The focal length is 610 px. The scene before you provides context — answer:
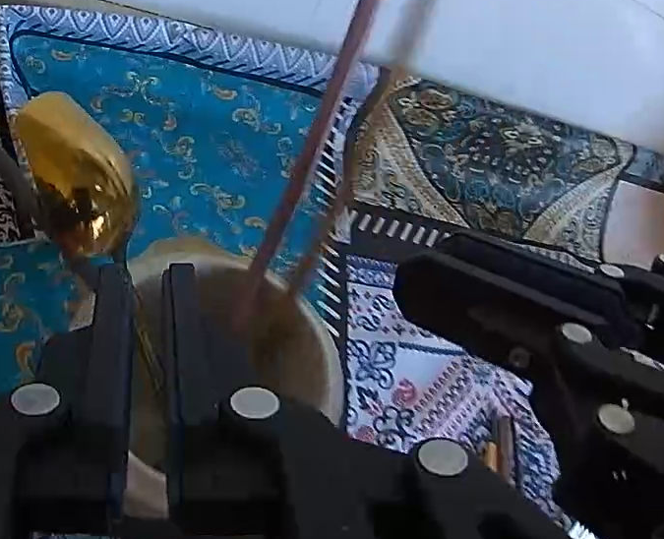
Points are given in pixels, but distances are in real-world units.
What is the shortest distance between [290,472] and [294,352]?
0.136 m

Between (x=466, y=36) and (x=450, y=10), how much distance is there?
0.077 ft

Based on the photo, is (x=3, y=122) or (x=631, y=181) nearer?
(x=3, y=122)

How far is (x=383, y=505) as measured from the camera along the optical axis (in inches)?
3.06

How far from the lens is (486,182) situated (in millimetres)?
429

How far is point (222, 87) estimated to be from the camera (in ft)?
1.149

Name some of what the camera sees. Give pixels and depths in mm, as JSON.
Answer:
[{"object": "gold spoon", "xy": [81, 177], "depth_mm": 146}]

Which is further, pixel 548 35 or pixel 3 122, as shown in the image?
pixel 548 35

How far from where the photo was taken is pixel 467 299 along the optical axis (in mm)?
135

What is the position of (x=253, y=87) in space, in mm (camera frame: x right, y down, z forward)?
(-46, -110, 353)

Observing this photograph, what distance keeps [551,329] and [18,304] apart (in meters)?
0.228

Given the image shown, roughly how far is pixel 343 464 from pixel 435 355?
275 millimetres

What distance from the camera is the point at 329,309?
32.6 cm

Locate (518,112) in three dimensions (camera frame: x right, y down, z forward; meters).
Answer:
(0.133, -0.099, 0.396)

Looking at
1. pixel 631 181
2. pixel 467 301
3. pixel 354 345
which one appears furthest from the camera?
pixel 631 181

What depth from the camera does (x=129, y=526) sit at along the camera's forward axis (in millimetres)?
231

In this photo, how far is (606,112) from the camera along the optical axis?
0.412 metres

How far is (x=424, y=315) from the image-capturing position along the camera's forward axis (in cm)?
14.3
